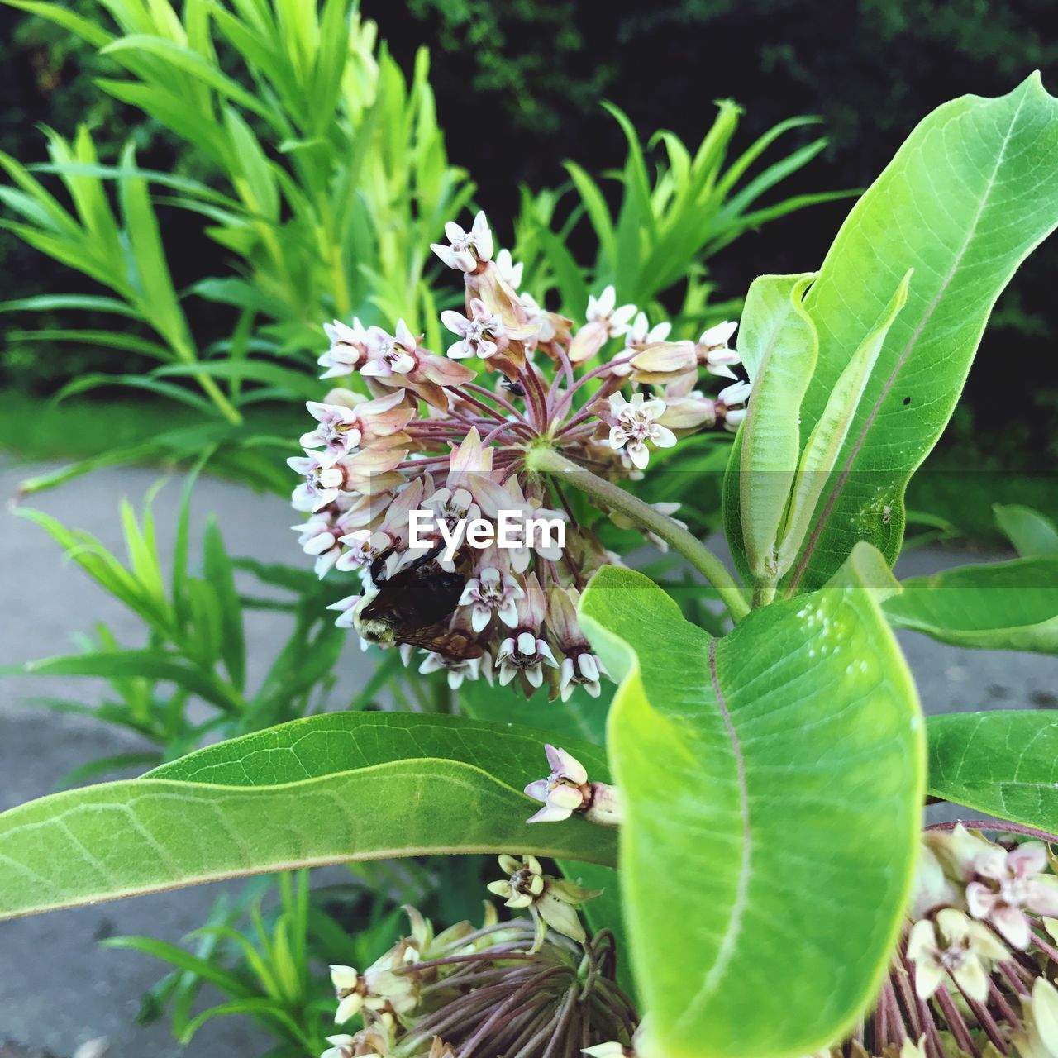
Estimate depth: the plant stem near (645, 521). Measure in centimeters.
21.3 centimeters

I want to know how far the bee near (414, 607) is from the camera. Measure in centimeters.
21.6 centimeters

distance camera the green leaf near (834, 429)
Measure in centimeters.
20.5 centimeters

